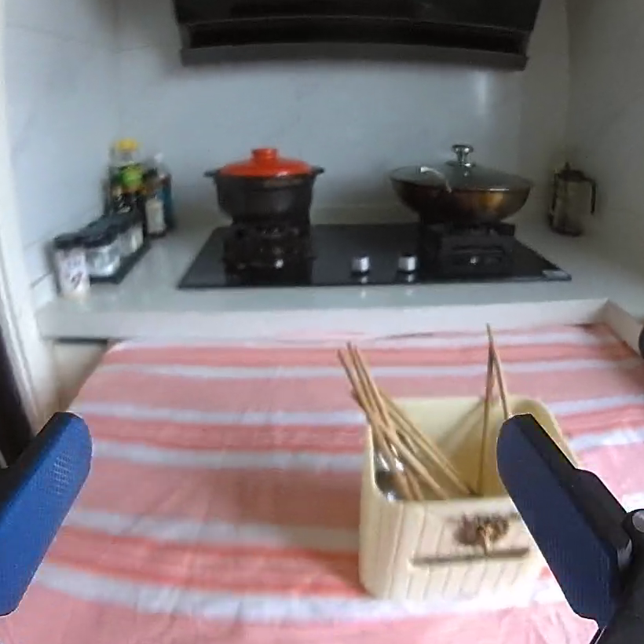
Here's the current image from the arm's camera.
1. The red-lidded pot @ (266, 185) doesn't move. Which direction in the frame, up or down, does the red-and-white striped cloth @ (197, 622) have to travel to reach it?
Up.
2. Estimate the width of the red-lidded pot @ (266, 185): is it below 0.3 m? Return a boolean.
True
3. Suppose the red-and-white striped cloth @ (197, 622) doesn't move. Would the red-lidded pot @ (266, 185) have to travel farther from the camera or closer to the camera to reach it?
Closer.
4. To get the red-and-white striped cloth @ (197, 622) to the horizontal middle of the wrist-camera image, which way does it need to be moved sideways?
Right.
